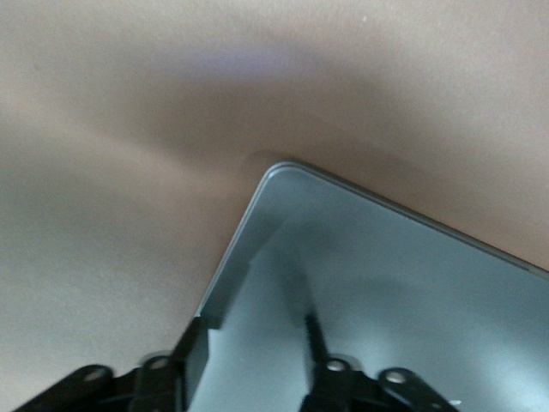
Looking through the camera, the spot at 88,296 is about 159 millimetres away.
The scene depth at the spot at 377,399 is 104 millimetres.
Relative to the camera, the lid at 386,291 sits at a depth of 152 millimetres.
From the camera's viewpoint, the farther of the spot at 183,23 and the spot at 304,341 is the spot at 304,341.
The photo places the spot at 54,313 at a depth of 165 millimetres.
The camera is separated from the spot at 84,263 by 148 millimetres.
